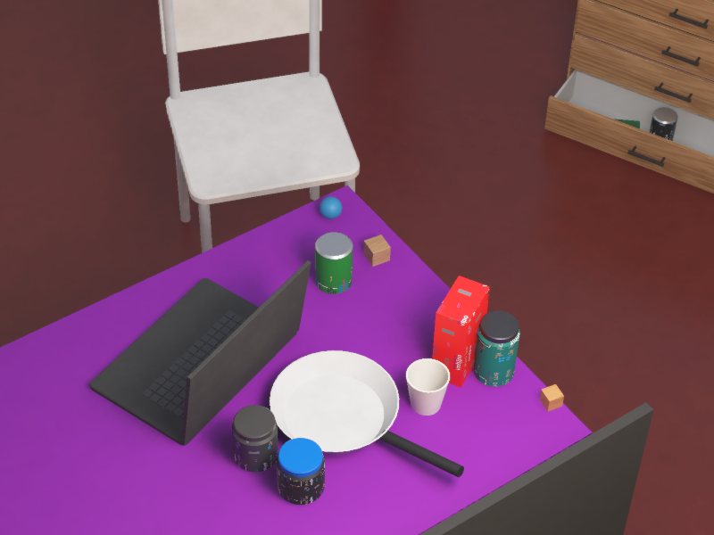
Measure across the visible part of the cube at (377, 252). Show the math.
True span ≈ 5.6 cm
Edge pixels: (372, 237), (381, 263)
Span in the image = √((381 − 372)² + (263 − 237)²) = 28 px
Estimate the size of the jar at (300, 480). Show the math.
True span ≈ 11.8 cm
Edge pixels: (300, 438), (300, 504)
Span in the image = 504 − 438 = 66 px
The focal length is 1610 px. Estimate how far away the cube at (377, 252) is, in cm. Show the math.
Distance = focal length × true span ÷ span in the image = 1610 × 5.6 ÷ 28 = 322.0 cm
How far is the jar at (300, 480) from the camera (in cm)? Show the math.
Distance = focal length × true span ÷ span in the image = 1610 × 11.8 ÷ 66 = 287.8 cm
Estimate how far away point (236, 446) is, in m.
2.89
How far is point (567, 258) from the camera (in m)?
4.54
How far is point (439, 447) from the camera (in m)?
2.98
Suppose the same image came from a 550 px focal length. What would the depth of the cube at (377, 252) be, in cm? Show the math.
Distance = focal length × true span ÷ span in the image = 550 × 5.6 ÷ 28 = 110.0 cm
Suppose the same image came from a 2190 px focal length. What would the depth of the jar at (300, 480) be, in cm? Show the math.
Distance = focal length × true span ÷ span in the image = 2190 × 11.8 ÷ 66 = 391.5 cm
